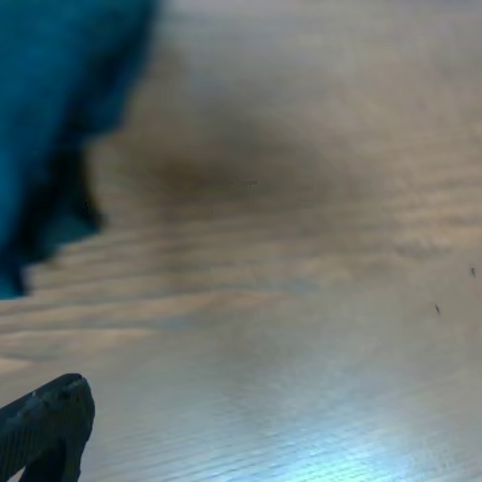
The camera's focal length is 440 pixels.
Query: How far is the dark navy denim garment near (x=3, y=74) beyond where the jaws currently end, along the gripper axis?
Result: approx. 5.4 inches
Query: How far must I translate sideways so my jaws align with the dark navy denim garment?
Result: left: 5.3 inches
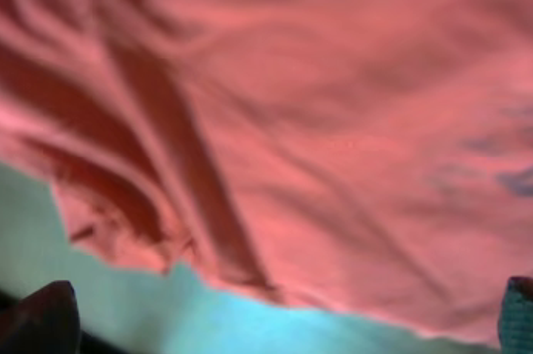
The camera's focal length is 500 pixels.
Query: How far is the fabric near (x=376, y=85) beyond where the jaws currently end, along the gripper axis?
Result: approx. 7.6 inches
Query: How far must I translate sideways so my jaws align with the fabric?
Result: right: 2.0 inches
